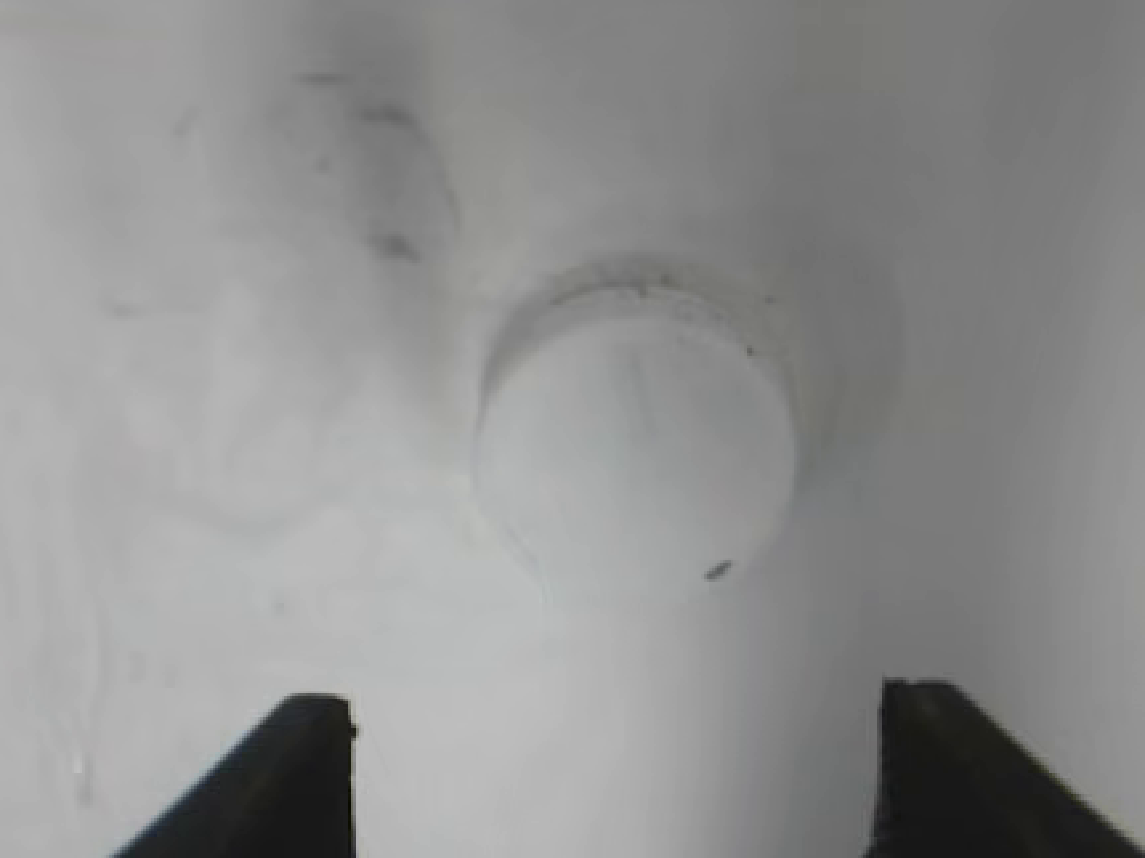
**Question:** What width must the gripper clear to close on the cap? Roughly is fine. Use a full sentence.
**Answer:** The breadth of the cap is about 4cm.

